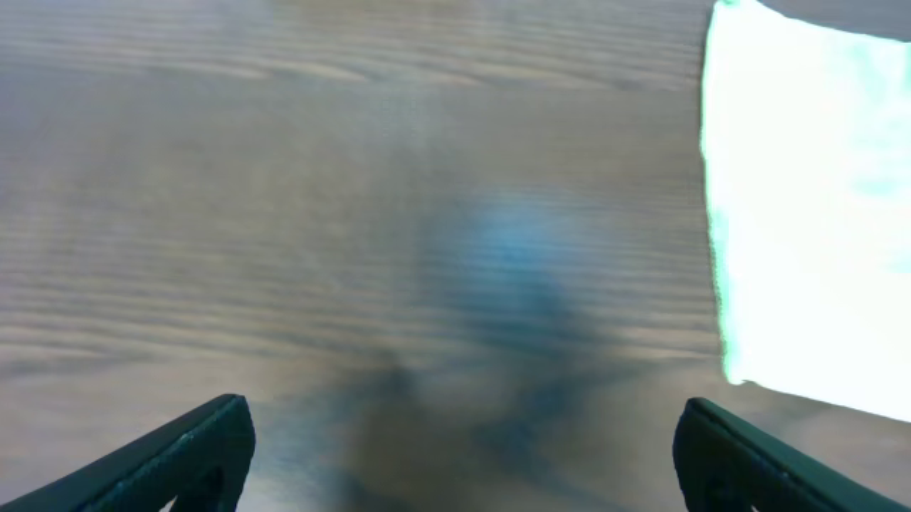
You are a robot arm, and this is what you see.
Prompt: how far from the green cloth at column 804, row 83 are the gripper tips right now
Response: Around 36.0cm, I'd say.

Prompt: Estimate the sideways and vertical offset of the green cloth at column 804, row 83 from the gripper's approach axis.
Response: Move the gripper 23.9cm to the right and 4.1cm up.

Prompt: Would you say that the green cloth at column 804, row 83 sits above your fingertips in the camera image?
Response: Yes.

